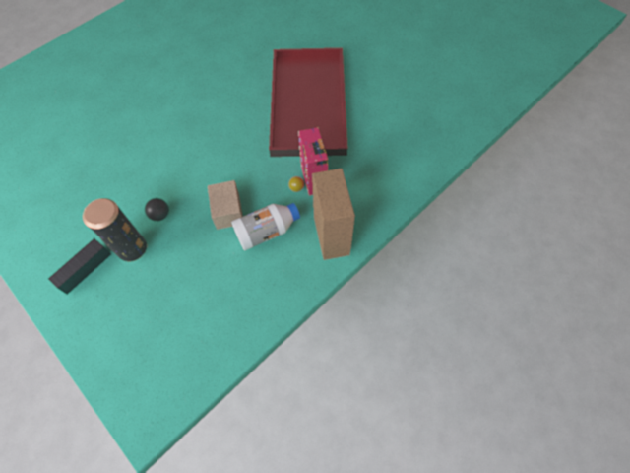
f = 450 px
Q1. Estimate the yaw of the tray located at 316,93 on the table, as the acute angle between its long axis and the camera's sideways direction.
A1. 89 deg

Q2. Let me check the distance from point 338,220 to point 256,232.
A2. 16.3 cm

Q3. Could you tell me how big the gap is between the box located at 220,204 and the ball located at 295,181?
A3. 9.5 cm

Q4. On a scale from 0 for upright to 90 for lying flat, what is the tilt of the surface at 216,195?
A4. 90 deg

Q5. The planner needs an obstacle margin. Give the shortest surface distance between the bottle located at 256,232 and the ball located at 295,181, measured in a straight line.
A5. 3.8 cm

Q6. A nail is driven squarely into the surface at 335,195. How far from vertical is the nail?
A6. 0 deg

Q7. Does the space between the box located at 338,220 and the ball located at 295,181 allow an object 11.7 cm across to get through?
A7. no

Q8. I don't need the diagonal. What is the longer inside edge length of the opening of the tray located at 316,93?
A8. 26.5 cm

